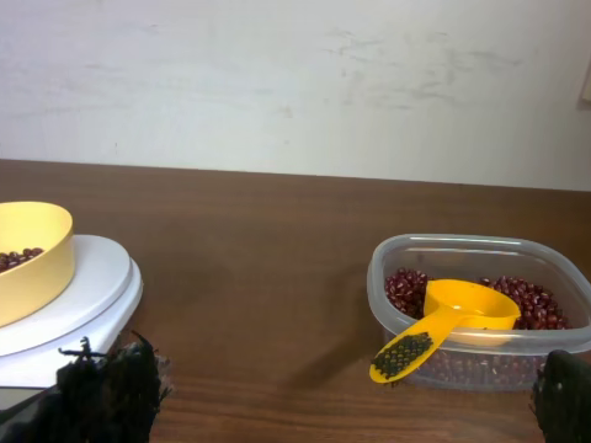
Looking at the fingertips, which is closer: the pale yellow bowl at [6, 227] or the scale at [12, 358]? Reply in plain English. Among the pale yellow bowl and the scale at [12, 358], the end effector's fingertips are closer to the scale.
